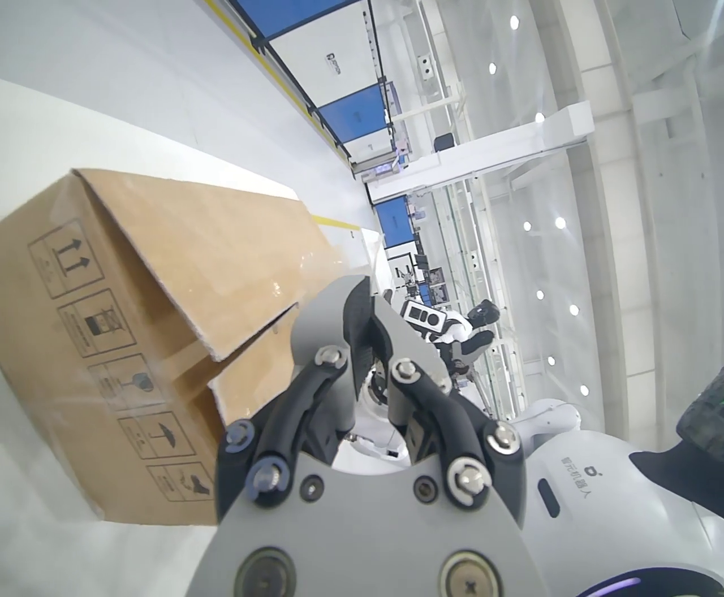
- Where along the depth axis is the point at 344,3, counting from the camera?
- 2.18 m
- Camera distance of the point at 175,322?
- 0.16 m
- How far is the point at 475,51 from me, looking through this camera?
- 6.66 m
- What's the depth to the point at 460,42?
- 6.59 m
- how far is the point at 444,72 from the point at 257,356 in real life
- 9.17 m
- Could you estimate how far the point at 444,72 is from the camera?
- 6.84 m
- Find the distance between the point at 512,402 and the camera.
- 8.40 m
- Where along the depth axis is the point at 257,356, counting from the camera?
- 0.20 m
